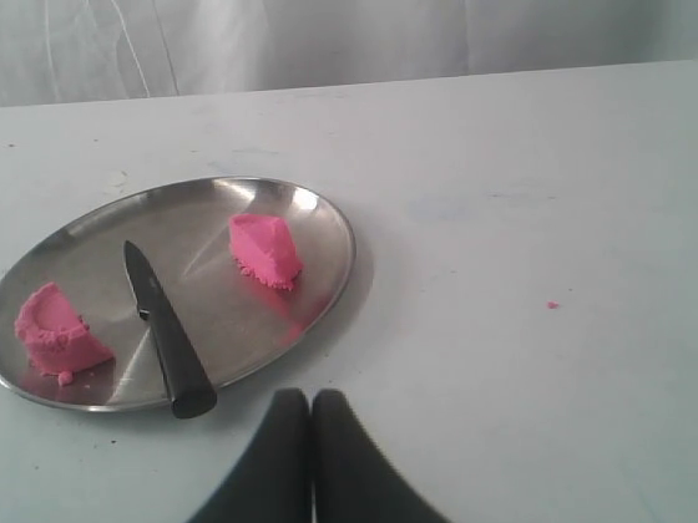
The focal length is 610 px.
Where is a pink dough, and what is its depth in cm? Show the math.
Position in the image: (262, 243)
Endpoints: (266, 216), (266, 284)
Size in pixels = 284 - 216 = 68 px
Actual size ≈ 5.0 cm
Depth = focal length · actual size / size in pixels = 610 · 5.0 / 68 = 44.9 cm
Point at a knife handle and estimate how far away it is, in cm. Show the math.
Position in the image: (192, 392)
Endpoints: (161, 367), (197, 357)
Size in pixels = √((197 - 161)² + (367 - 357)²) = 37 px
Actual size ≈ 2.0 cm
Depth = focal length · actual size / size in pixels = 610 · 2.0 / 37 = 33.0 cm
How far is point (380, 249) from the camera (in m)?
0.442
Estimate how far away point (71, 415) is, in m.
0.358
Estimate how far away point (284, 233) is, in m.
0.429
